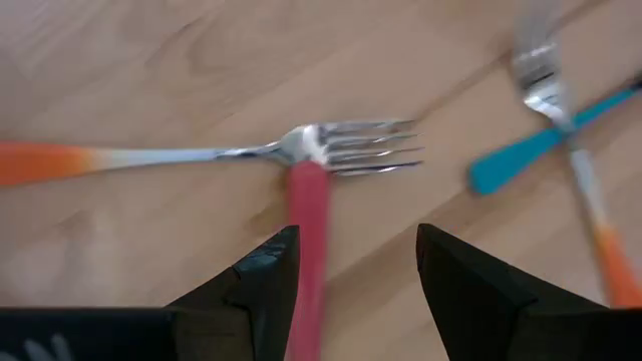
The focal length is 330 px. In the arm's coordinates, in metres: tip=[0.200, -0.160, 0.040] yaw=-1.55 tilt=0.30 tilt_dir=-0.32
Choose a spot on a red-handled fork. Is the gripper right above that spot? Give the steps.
Red-handled fork: pixel (306, 216)
Where the gripper would land: (331, 213)
Gap right in the image ≈ -0.013 m
Gap up in the image ≈ 0.000 m
Image right, in the arm's axes = (cos(yaw), sin(yaw)) = (cos(-1.55), sin(-1.55)) = (0.021, -1.000)
Image up, in the arm's axes = (-sin(yaw), cos(yaw)) = (1.000, 0.021)
Move = gap right × image right + gap up × image up = -0.013 × (0.021, -1.000) + 0.000 × (1.000, 0.021) = (0.000, 0.013) m
New position = tip + move = (0.200, -0.160) + (0.000, 0.013) = (0.200, -0.147) m
Distance to move = √(0.000² + 0.013²) = 0.013 m
Lined up (within 0.02 m)? 0.013 < 0.02, so yes
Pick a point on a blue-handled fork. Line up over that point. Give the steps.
Blue-handled fork: pixel (531, 150)
Where the gripper would land: (331, 213)
Gap right in the image ≈ 0.110 m
Gap up in the image ≈ 0.033 m
Image right, in the arm's axes = (cos(yaw), sin(yaw)) = (cos(-1.55), sin(-1.55)) = (0.021, -1.000)
Image up, in the arm's axes = (-sin(yaw), cos(yaw)) = (1.000, 0.021)
Move = gap right × image right + gap up × image up = 0.110 × (0.021, -1.000) + 0.033 × (1.000, 0.021) = (0.035, -0.109) m
New position = tip + move = (0.200, -0.160) + (0.035, -0.109) = (0.235, -0.269) m
Distance to move = √(0.035² + (-0.109)²) = 0.114 m
Lined up to begin with (within 0.02 m)? 0.114 ≥ 0.02, so no
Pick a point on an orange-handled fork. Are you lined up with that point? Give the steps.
Orange-handled fork: pixel (150, 158)
Where the gripper would land: (331, 213)
Gap right in the image ≈ -0.088 m
Gap up in the image ≈ 0.028 m
Image right, in the arm's axes = (cos(yaw), sin(yaw)) = (cos(-1.55), sin(-1.55)) = (0.021, -1.000)
Image up, in the arm's axes = (-sin(yaw), cos(yaw)) = (1.000, 0.021)
Move = gap right × image right + gap up × image up = -0.088 × (0.021, -1.000) + 0.028 × (1.000, 0.021) = (0.026, 0.089) m
New position = tip + move = (0.200, -0.160) + (0.026, 0.089) = (0.226, -0.071) m
Distance to move = √(0.026² + 0.089²) = 0.093 m
Lined up (within 0.02 m)? 0.093 ≥ 0.02, so no
